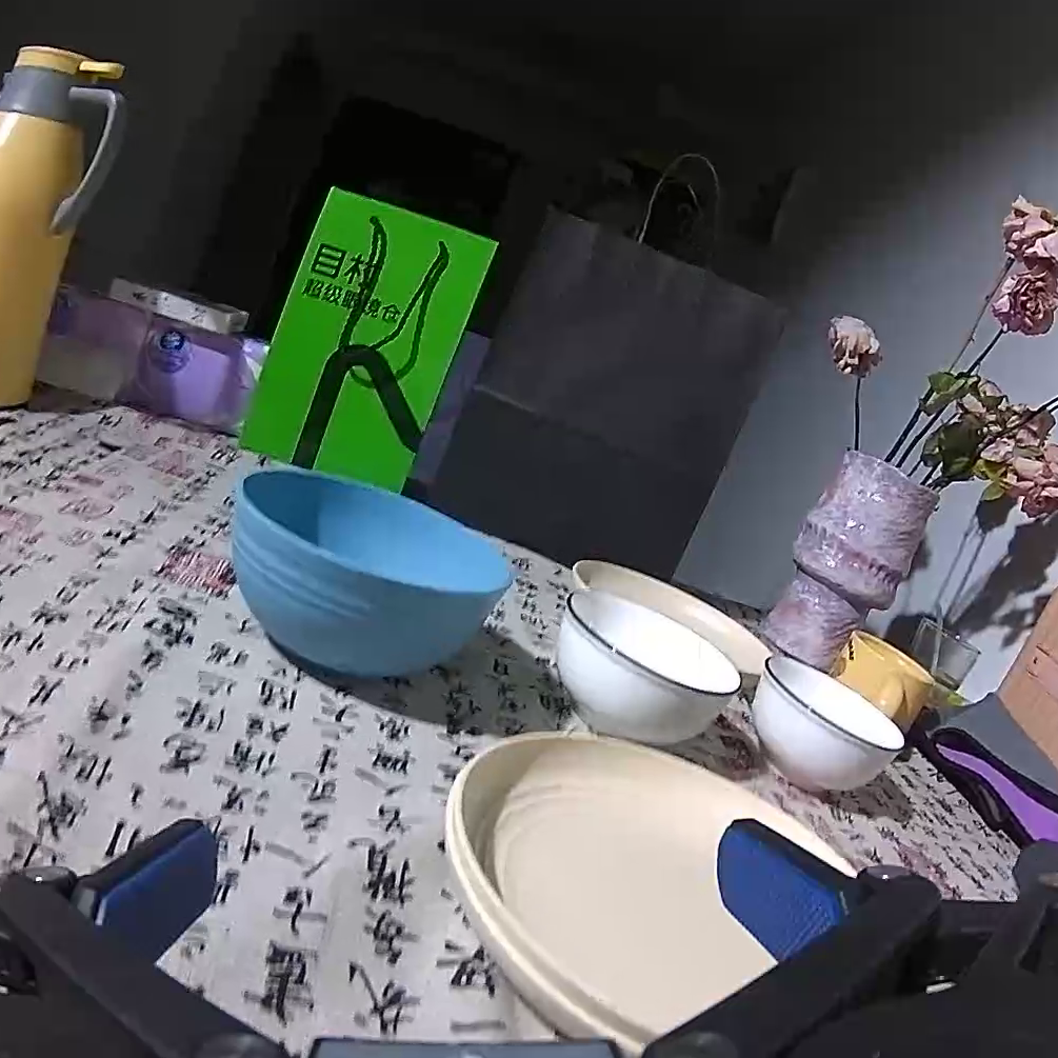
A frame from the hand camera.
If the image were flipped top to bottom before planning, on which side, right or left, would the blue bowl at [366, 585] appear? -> left
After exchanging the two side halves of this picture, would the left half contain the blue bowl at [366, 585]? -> no
